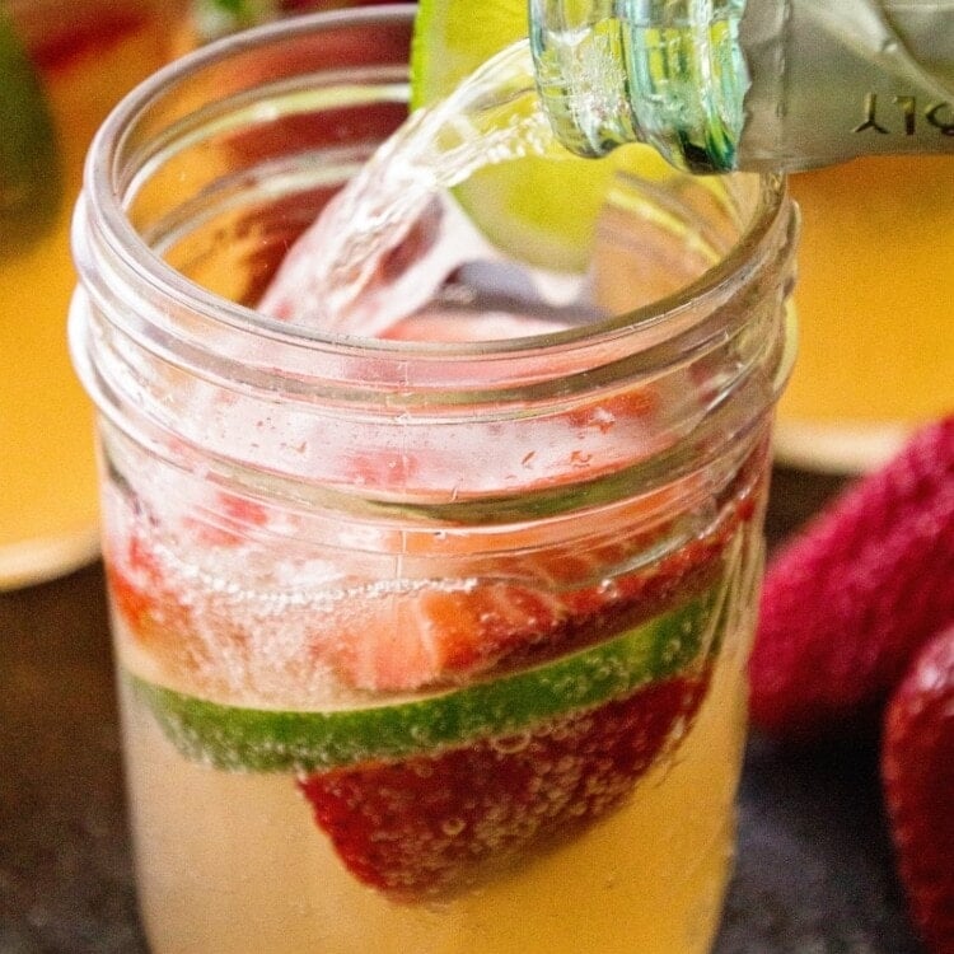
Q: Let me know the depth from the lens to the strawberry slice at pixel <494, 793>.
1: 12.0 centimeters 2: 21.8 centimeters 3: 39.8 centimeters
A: 2
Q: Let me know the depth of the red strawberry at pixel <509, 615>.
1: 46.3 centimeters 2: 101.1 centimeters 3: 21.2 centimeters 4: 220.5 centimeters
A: 3
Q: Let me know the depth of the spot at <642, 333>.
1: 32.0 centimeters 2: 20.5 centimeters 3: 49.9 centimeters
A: 2
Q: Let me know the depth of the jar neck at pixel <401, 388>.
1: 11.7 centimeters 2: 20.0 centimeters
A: 2
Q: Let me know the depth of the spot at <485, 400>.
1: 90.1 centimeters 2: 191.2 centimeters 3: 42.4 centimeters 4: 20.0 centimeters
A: 4
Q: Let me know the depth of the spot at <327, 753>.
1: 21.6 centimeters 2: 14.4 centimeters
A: 1
